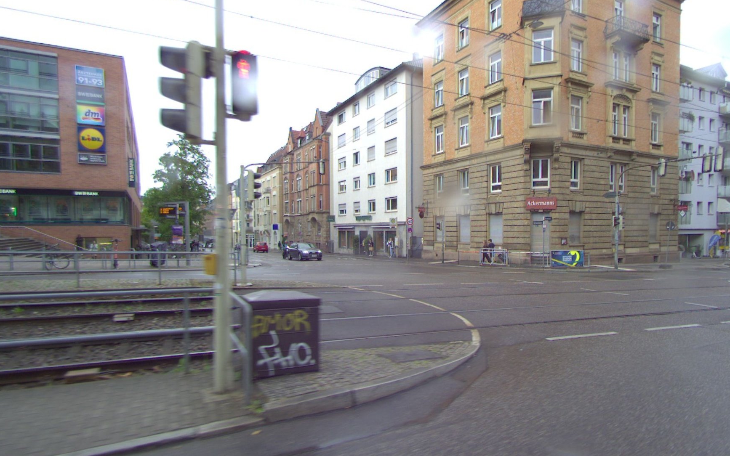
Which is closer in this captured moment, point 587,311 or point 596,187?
point 587,311

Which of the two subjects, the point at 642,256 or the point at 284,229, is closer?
the point at 642,256

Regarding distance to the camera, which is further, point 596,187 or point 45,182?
point 45,182

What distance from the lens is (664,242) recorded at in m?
31.6

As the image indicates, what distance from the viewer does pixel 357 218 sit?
158 feet

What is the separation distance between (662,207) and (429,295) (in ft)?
96.9

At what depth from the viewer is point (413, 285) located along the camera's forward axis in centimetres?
1281

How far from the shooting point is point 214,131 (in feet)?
13.0

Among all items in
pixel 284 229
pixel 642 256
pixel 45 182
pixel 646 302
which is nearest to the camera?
pixel 646 302

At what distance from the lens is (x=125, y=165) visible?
37232mm

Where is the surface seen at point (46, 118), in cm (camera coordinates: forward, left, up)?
(3473, 2613, 861)

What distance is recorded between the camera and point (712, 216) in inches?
1661

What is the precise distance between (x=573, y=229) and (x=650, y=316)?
20.4 metres

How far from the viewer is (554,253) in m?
23.9

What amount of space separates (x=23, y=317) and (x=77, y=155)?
33.2 meters

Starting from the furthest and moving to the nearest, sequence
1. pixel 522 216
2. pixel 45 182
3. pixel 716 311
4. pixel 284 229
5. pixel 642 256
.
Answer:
pixel 284 229 → pixel 45 182 → pixel 642 256 → pixel 522 216 → pixel 716 311

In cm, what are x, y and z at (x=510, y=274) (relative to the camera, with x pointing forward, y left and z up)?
(1766, -624, -193)

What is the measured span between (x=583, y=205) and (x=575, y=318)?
71.0 ft

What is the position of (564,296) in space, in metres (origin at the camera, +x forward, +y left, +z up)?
(11.07, -5.40, -1.79)

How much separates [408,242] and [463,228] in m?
8.07

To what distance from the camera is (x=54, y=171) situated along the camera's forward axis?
3487 cm

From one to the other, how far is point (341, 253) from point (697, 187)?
1440 inches

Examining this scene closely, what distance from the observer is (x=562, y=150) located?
26124 mm
